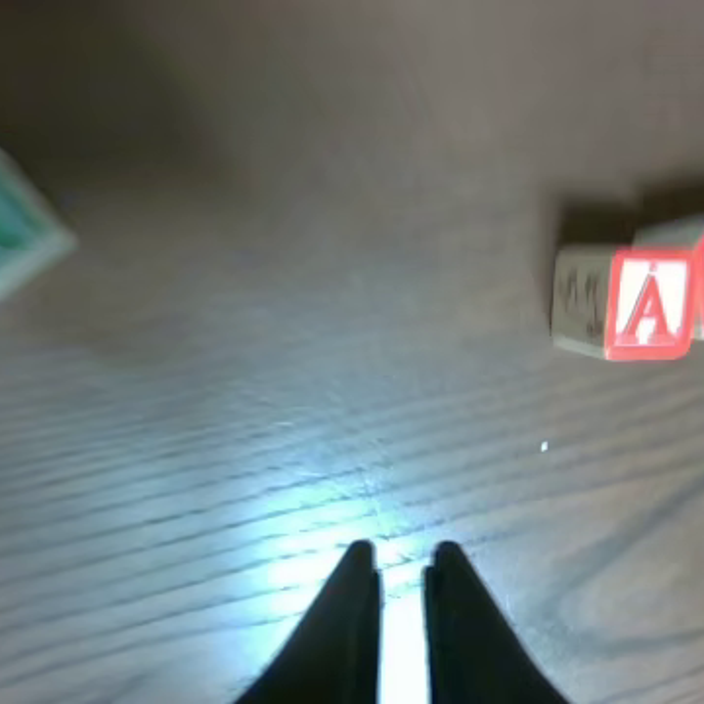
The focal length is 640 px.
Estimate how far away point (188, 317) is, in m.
0.173
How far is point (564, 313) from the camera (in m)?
0.199
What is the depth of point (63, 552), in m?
0.173
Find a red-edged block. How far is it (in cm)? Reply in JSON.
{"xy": [652, 306], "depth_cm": 18.2}
